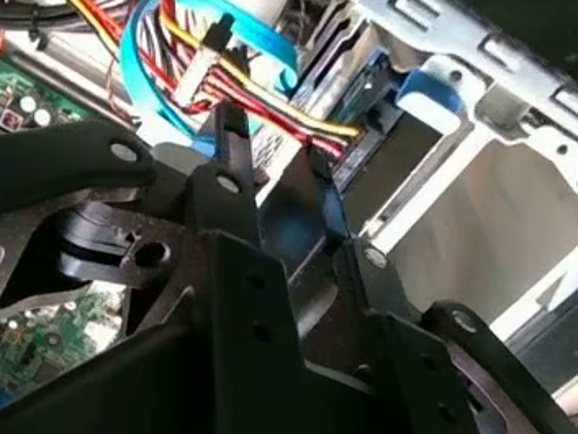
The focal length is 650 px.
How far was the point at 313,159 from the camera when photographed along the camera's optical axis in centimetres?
15.5

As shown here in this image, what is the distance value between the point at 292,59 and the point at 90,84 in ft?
0.48

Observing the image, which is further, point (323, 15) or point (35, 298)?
point (323, 15)

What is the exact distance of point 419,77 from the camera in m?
0.17

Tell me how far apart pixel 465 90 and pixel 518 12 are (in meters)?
0.03

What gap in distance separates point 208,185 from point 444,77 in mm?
80

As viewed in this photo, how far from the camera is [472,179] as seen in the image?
30.9 cm

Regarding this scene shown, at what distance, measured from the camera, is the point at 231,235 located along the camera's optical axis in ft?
0.35

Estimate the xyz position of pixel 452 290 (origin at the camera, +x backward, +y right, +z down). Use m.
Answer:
(-0.274, 0.066, 0.030)

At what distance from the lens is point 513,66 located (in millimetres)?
156

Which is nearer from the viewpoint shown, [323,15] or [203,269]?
[203,269]

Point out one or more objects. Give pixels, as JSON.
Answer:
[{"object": "blue cable", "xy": [135, 66]}]

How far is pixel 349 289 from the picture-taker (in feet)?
0.38

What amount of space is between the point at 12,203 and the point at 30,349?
360 mm

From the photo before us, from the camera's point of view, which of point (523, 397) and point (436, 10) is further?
point (436, 10)

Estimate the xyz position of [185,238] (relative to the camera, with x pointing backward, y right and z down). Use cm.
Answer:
(-10.5, -1.7, 0.3)

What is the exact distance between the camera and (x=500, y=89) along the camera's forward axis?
177 millimetres

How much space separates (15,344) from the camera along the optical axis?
406mm
